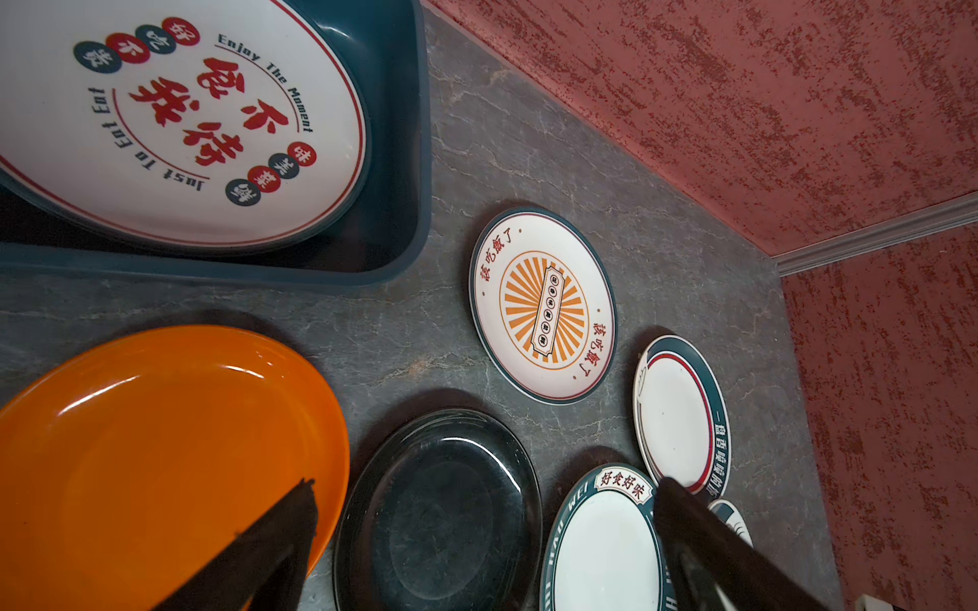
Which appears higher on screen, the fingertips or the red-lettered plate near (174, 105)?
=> the red-lettered plate near (174, 105)
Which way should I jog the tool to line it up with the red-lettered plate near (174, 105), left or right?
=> left
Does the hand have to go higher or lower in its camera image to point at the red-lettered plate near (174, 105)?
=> up
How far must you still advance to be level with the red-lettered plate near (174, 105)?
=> 18.0 cm
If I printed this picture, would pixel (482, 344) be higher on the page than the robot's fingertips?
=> yes
